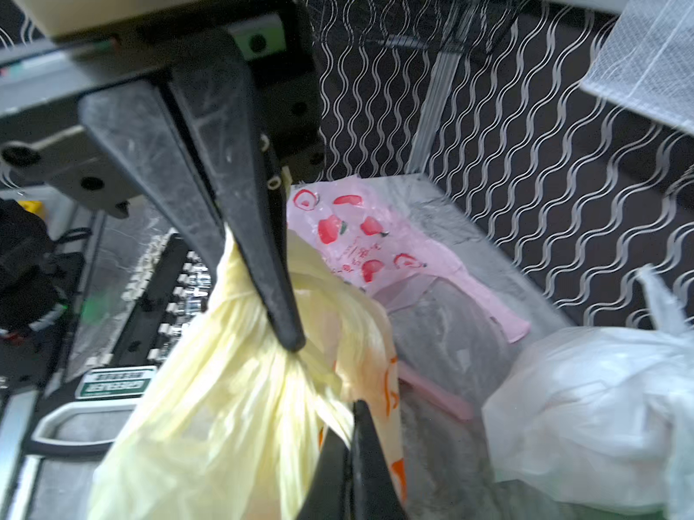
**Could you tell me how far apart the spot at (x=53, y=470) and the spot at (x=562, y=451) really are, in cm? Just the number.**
48.4

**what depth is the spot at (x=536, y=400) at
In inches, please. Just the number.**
11.5

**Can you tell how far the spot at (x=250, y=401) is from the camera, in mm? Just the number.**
80

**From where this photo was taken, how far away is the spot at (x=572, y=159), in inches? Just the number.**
19.3

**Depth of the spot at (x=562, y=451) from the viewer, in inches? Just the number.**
10.9

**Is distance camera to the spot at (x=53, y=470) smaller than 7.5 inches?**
no

